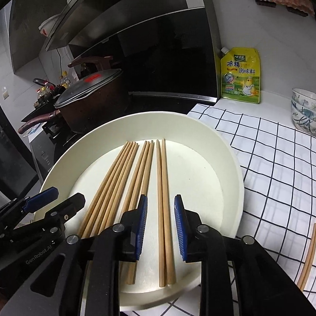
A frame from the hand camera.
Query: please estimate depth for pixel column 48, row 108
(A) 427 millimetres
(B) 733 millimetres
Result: (A)
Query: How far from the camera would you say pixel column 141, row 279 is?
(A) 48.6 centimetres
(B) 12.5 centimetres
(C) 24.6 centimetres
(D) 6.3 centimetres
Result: (B)
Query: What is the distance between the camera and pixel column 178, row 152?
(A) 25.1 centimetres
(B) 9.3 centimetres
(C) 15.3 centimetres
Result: (A)
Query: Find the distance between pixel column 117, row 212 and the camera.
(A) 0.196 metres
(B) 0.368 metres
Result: (A)
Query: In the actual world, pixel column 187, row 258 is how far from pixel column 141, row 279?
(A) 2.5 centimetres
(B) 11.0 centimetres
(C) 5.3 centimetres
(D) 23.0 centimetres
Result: (B)
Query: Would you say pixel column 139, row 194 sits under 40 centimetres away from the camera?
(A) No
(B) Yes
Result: (B)
